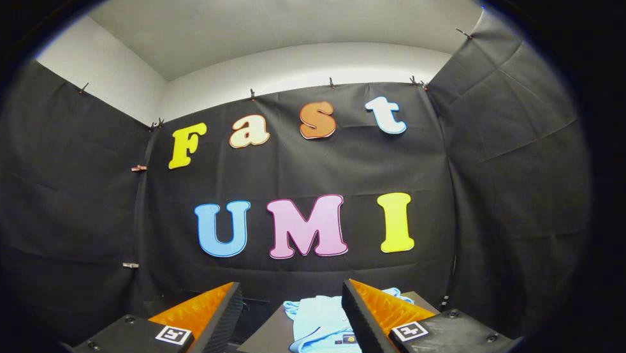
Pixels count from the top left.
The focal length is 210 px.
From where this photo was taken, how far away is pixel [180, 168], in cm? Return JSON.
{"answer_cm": 104.5}

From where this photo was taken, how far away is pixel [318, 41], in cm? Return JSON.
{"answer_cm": 174.2}

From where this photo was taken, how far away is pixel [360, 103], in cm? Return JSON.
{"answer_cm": 103.5}

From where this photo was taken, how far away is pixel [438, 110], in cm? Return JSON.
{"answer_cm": 95.3}

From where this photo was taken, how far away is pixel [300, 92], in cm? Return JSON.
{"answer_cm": 112.0}

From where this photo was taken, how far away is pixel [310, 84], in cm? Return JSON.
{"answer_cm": 118.2}

